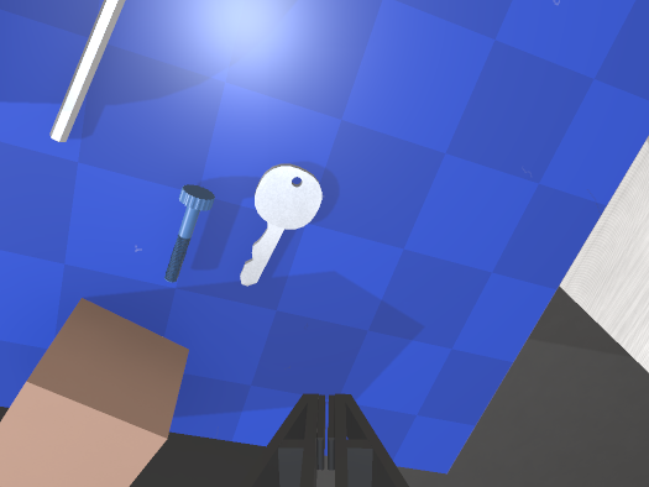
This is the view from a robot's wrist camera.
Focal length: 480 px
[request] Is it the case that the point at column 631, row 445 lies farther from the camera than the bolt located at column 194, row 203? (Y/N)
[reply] Y
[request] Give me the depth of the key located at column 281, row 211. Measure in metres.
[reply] 0.185 metres
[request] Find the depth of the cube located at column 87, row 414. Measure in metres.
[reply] 0.161 metres
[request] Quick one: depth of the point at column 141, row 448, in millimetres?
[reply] 170 millimetres
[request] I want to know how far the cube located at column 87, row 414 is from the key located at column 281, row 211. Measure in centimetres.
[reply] 9.5 centimetres
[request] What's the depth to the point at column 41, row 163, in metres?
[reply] 0.172 metres
